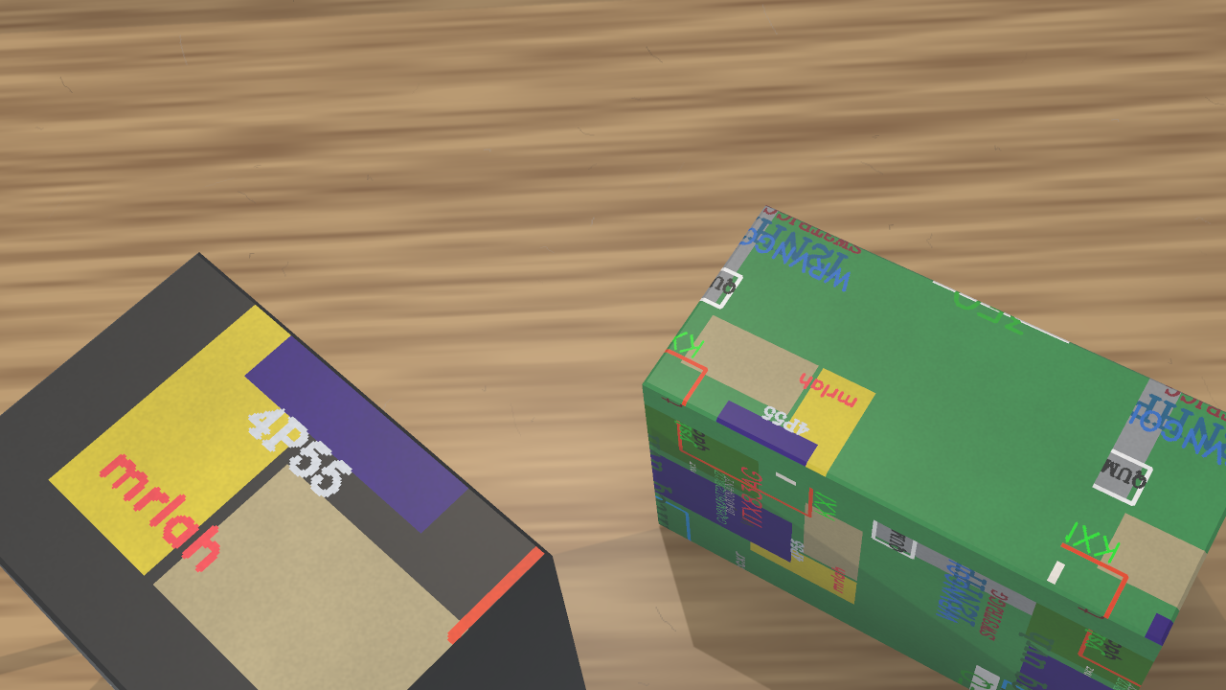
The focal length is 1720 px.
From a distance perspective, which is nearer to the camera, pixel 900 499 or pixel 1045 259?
pixel 900 499

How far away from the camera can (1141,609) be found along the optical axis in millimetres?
352

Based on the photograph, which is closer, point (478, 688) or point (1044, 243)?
point (478, 688)

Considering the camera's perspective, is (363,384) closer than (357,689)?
No

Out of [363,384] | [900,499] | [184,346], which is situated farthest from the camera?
[363,384]

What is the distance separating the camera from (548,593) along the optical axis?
11.13 inches

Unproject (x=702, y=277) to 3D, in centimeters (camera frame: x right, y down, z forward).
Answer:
(2.6, -1.9, 49.2)

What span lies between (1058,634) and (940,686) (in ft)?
0.196

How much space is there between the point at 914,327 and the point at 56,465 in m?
0.193

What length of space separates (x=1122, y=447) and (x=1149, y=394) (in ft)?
0.049

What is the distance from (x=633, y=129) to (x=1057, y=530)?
0.209 meters

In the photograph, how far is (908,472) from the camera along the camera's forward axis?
0.372m

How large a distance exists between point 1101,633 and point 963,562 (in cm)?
3.2

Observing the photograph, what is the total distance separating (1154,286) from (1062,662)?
0.141 meters

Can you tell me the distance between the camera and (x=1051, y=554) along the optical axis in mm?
360

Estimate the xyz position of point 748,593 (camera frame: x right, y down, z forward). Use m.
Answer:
(0.035, 0.064, 0.441)

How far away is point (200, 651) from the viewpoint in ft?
0.884

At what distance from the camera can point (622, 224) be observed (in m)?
0.504

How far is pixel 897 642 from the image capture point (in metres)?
0.425

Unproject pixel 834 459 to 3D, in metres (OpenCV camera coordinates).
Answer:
(0.048, 0.025, 0.375)

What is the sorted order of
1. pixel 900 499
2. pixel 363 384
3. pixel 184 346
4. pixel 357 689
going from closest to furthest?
pixel 357 689, pixel 184 346, pixel 900 499, pixel 363 384

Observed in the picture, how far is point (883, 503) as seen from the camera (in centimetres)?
36.9

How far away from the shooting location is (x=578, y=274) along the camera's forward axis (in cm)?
49.6
